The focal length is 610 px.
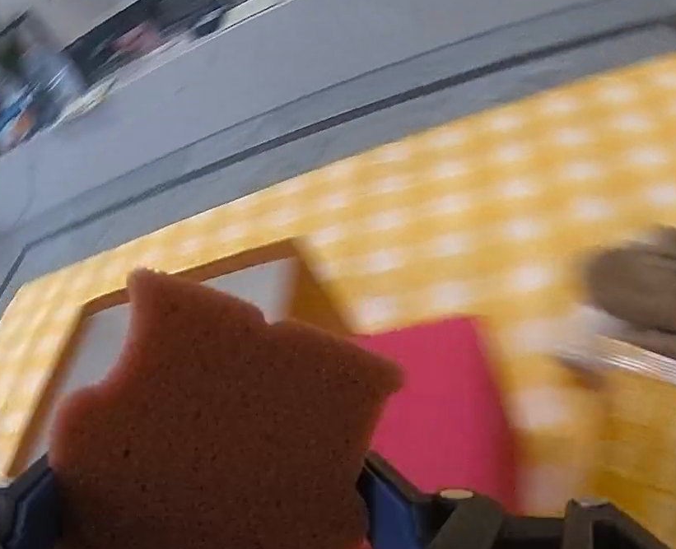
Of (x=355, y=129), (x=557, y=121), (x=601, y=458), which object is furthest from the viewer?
(x=355, y=129)

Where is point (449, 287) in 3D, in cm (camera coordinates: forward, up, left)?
(51.1, -1.0, -9.3)

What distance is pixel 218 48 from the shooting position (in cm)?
178.9

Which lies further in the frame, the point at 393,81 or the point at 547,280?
the point at 393,81

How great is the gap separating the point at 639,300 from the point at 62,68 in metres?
2.27

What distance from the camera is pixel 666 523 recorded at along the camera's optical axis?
280 millimetres

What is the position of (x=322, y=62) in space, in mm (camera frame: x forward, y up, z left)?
(1804, 641, 30)

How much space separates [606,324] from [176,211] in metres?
1.55

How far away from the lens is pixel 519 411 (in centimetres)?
40.4

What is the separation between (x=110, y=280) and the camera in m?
0.79

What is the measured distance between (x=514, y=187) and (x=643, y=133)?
14.1cm

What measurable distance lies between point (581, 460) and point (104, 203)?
203.6 centimetres

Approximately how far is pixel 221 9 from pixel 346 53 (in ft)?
1.51

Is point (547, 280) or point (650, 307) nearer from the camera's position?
point (650, 307)

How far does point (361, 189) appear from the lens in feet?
2.17

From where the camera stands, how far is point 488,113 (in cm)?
65.0

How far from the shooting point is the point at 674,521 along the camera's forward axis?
299 mm

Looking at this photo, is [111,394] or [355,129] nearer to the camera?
[111,394]

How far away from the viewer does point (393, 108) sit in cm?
161.4

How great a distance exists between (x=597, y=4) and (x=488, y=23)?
33.3cm

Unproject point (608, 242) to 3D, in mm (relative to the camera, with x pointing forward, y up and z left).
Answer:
(462, 28, -219)

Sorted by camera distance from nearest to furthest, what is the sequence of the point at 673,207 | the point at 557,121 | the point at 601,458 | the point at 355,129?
the point at 601,458
the point at 673,207
the point at 557,121
the point at 355,129

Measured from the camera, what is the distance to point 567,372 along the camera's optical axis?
0.40 meters
